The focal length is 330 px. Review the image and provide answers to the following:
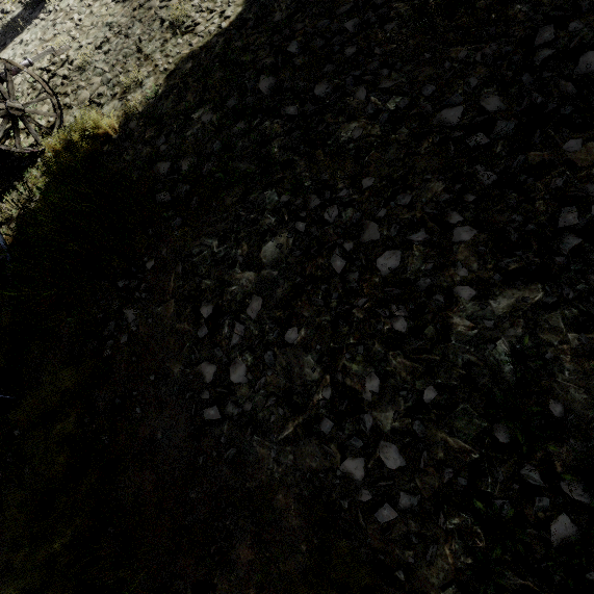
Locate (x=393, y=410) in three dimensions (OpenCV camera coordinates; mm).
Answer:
(639, 754, 2256)

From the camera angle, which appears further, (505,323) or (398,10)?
(398,10)

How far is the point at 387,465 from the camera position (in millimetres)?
2147

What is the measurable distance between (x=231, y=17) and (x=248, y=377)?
16.2 feet

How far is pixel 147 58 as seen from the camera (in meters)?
4.89

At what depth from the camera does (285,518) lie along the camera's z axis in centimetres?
228

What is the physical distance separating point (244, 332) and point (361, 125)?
7.30 ft

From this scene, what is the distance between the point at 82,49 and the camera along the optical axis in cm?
573

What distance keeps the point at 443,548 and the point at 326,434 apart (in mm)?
876

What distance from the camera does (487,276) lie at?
232cm

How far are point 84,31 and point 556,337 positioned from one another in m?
8.52

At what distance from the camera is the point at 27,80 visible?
5.97m

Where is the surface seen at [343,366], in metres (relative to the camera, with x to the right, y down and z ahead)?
(0.34, 0.51, 2.46)

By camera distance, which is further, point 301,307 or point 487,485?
point 301,307

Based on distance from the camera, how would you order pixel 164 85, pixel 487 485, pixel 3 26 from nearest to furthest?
pixel 487 485 → pixel 164 85 → pixel 3 26

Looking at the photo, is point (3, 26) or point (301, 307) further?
point (3, 26)

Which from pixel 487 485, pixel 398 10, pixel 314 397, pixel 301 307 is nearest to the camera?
pixel 487 485

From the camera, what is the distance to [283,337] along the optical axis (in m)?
2.71

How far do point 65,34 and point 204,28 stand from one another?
3.74 m

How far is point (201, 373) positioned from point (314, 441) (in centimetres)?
111

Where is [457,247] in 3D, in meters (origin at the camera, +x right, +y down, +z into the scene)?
(1.17, -0.36, 2.45)

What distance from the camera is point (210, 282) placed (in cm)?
313

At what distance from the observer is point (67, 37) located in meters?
5.88
